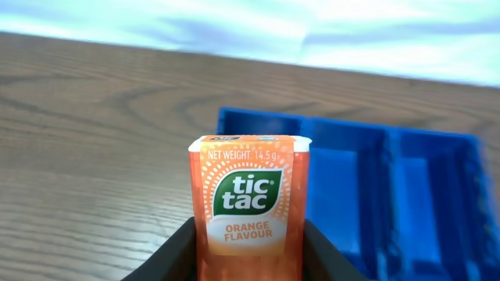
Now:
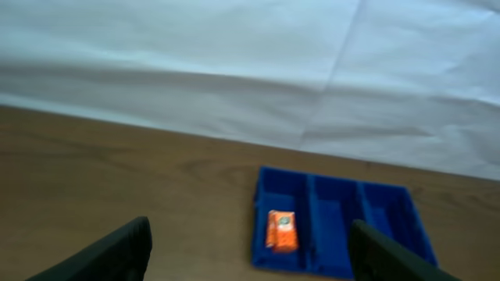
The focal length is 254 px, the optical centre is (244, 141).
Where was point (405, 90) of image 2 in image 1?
out of view
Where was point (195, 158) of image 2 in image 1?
[136, 86]
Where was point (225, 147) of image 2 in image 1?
[183, 65]
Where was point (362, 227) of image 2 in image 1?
on the gripper
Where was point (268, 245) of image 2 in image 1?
hidden
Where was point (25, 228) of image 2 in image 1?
out of view
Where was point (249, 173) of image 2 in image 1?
[218, 107]
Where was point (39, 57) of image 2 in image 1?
out of view
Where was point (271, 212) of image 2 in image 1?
hidden
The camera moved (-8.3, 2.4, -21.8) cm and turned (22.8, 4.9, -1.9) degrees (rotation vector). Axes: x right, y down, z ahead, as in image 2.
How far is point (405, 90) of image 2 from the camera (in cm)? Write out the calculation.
Same point in image 1: out of view, so can't triangulate
Depth by eye ≈ 49.0 cm
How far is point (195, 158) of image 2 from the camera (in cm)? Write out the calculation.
Same point in image 1: (136, 86)
Lens distortion: small
Without the rotation = (136, 86) rotated by (-22.8, -4.9, 1.9) degrees = (110, 184)
Parallax in x = 110 − 195 = -85 px
Pixels from centre = 110 − 244 = -134 px
Depth = (focal length × move right − pixels from centre × move ahead) / parallax = (254 × (-8.3) − (-134) × (-21.8)) / (-85) = (-2108.2 − 2921.2) / (-85) = -5029.4 / (-85) = 59.2 cm
